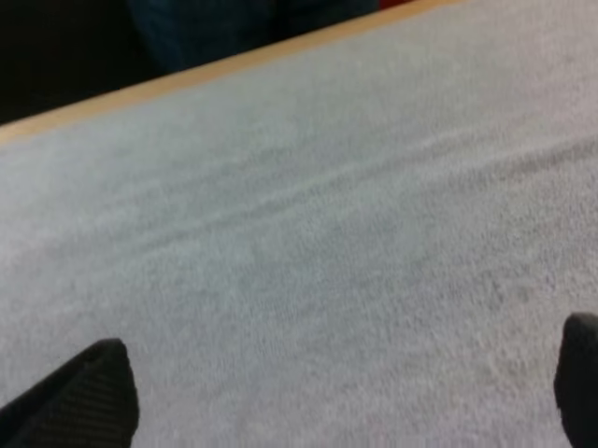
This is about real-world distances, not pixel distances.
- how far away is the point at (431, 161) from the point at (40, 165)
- They're about 34.7 cm apart.
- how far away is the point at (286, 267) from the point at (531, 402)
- They're about 16.8 cm apart.
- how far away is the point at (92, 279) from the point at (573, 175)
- They're about 34.4 cm apart.
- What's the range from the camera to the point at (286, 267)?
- 37.8 cm.
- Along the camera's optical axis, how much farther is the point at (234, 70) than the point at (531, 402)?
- Just about 27.7 cm.
